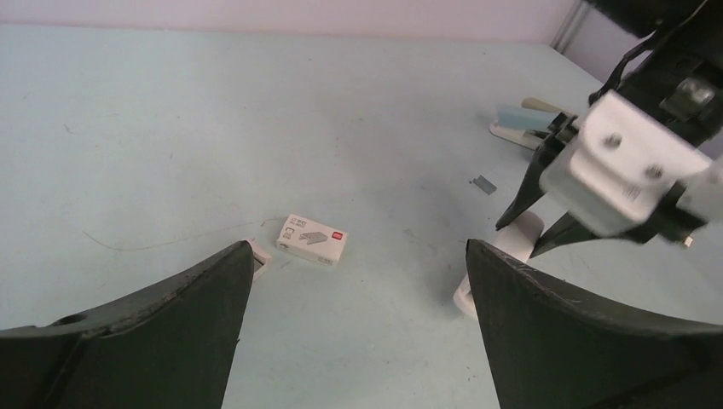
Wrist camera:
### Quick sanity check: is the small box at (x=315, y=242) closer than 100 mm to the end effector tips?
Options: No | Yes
No

